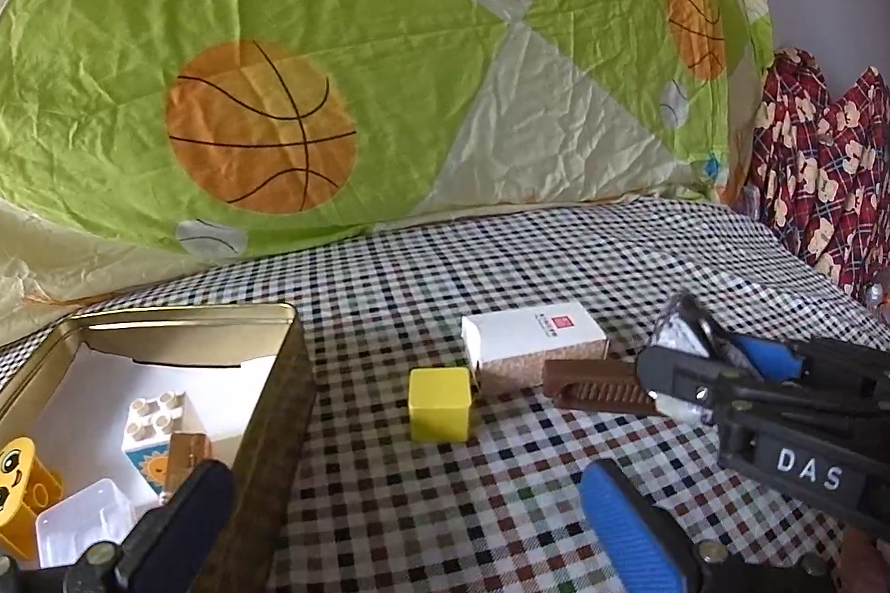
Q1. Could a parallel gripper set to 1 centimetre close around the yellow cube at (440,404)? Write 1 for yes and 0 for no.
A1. 0

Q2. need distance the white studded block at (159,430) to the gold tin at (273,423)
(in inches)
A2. I'd say 2 inches.

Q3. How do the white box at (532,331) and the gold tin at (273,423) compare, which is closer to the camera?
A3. The gold tin is in front.

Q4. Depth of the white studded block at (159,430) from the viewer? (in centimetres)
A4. 16 centimetres or so.

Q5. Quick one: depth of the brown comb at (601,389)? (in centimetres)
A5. Roughly 20 centimetres from the viewpoint.

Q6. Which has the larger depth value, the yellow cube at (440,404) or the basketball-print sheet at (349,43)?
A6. the basketball-print sheet

